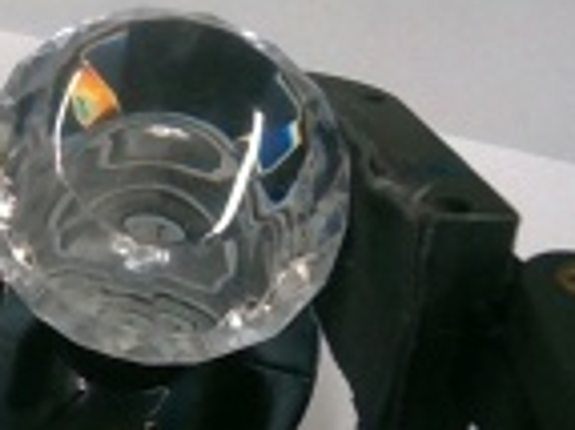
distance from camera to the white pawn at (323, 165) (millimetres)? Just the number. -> no white pawn in this image
Point to the faceted crystal knob, then give the depth in millimetres. -> (162, 186), 79 millimeters
Depth of point (295, 419) from the viewer (millimetres)? Just the number. -> 114
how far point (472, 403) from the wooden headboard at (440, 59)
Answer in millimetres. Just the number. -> not found
